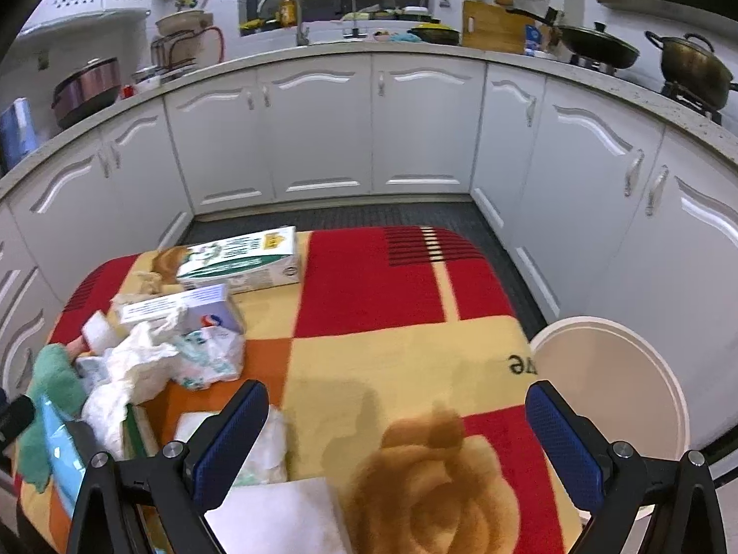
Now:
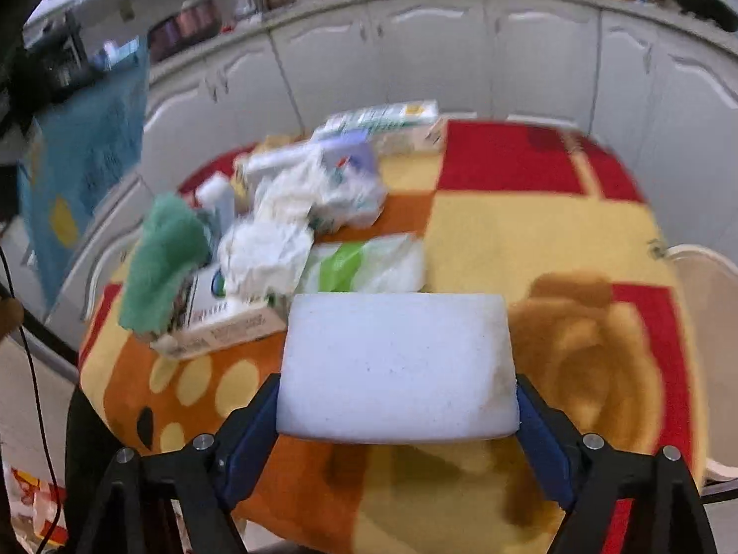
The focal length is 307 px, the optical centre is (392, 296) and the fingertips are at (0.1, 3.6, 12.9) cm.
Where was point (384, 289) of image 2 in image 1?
[250, 472]
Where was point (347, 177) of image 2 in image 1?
[205, 340]
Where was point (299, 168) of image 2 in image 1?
[159, 330]
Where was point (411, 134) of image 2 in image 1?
[270, 270]
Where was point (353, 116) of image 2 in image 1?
[216, 249]
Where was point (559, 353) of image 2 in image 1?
[410, 498]
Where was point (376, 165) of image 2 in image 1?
[234, 318]
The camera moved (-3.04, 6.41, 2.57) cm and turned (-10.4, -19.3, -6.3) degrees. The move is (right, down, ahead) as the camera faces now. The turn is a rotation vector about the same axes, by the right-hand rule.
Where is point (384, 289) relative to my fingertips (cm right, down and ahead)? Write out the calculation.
Same point in image 1: (250, 472)
Lens distortion: too large to triangulate
Depth ≈ 15.5 cm
Right of the camera = (x - centre x) · depth / focal length = (384 - 392) · 15.5 / 307 = -0.4 cm
Down from the camera = (y - centre y) · depth / focal length = (289 - 296) · 15.5 / 307 = -0.4 cm
Offset = (right, down, depth) - fingertips = (-0.4, -0.4, 15.5) - (0.1, 3.6, 12.9) = (-0.5, -4.0, 2.6) cm
Is that point where the fingertips would close? no
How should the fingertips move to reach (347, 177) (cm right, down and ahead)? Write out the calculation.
Same point in image 1: (205, 340)
Lens distortion: too large to triangulate
Depth ≈ 20.0 cm
Right of the camera ≈ -3.1 cm
Down from the camera ≈ -8.2 cm
Offset = (right, down, depth) - fingertips = (-3.1, -8.2, 20.0) - (0.1, 3.6, 12.9) = (-3.2, -11.8, 7.1) cm
Is that point where the fingertips would close? no
